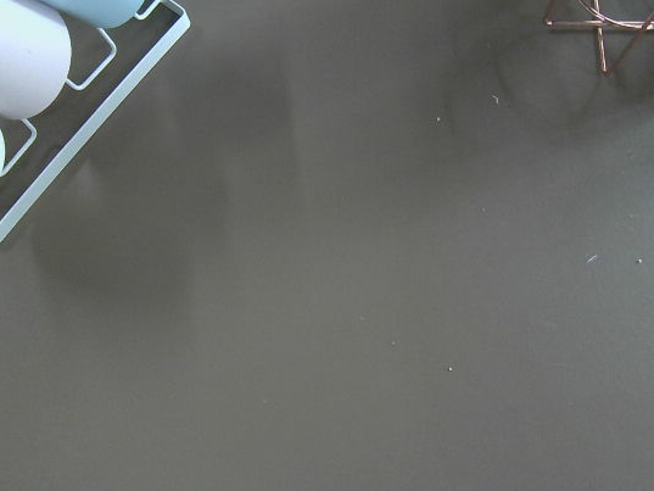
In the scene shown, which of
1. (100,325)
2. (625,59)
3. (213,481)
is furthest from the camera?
(625,59)

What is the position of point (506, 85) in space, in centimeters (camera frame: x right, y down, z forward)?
(13.5, -12.0, 42.8)

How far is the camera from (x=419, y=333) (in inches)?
15.16

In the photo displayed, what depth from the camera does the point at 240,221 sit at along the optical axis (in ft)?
1.352

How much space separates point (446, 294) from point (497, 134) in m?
0.127

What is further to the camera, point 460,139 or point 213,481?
point 460,139

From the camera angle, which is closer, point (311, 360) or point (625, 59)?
point (311, 360)

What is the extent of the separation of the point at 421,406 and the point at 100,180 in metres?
0.283

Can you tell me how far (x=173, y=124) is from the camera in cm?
43.4

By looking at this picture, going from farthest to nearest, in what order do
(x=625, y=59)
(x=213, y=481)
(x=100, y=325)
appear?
(x=625, y=59), (x=100, y=325), (x=213, y=481)

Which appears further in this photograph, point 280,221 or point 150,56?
point 150,56

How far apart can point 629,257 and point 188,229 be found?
0.313 m

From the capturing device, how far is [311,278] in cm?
39.9

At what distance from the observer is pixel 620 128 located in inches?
16.33

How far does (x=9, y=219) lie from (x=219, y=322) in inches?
6.73

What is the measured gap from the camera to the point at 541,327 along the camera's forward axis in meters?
0.381

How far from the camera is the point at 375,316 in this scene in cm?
39.0

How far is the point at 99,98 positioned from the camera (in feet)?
1.447

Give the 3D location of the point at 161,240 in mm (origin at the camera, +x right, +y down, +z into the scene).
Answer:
(-119, -3, 412)

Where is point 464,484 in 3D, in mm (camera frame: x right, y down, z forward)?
(89, 155, 359)

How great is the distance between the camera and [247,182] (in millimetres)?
420

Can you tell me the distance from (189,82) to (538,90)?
265mm
